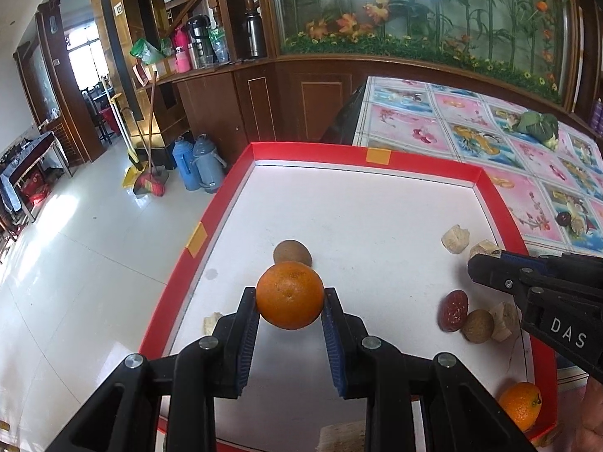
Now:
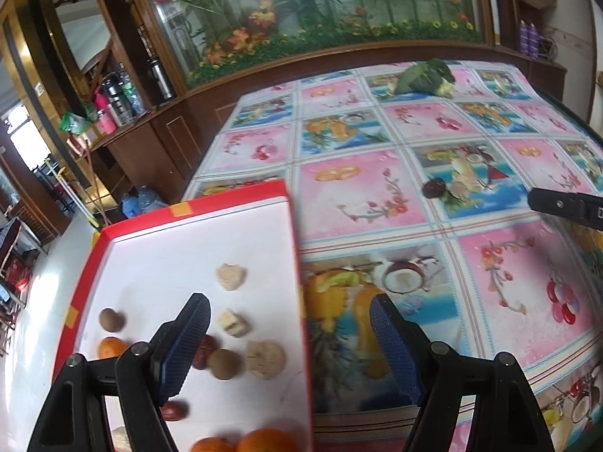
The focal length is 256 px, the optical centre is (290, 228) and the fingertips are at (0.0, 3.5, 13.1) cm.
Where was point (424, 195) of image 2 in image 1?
[557, 221]
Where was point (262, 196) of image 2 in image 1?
[459, 175]
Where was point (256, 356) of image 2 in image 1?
[507, 315]
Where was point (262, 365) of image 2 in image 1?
[510, 324]
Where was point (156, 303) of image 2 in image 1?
[366, 252]
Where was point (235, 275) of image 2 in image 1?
[466, 239]
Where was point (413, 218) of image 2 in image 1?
[554, 236]
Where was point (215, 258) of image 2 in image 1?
[430, 218]
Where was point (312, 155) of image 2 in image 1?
[471, 156]
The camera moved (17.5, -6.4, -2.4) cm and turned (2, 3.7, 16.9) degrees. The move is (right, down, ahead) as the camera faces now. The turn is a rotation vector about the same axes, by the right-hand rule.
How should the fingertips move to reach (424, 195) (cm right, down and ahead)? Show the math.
In image 1: (557, 221)
Lens distortion: too large to triangulate
Depth ≈ 23.1 cm
Right of the camera ≈ 13.5 cm
Down from the camera ≈ -3.4 cm
Offset = (right, down, depth) − fingertips = (13.5, -3.4, 23.1) − (0.0, 3.5, 13.1) = (13.5, -6.9, 10.0) cm
Is that point where the fingertips would close? no
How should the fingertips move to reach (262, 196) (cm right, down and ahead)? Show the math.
In image 1: (459, 175)
Lens distortion: too large to triangulate
Depth ≈ 26.6 cm
Right of the camera = (x − centre x) × depth ÷ focal length = (262 − 290) × 26.6 ÷ 256 = -2.9 cm
Down from the camera = (y − centre y) × depth ÷ focal length = (196 − 228) × 26.6 ÷ 256 = -3.3 cm
Offset = (right, down, depth) − fingertips = (-2.9, -3.3, 26.6) − (0.0, 3.5, 13.1) = (-2.9, -6.8, 13.5) cm
Is that point where the fingertips would close? no
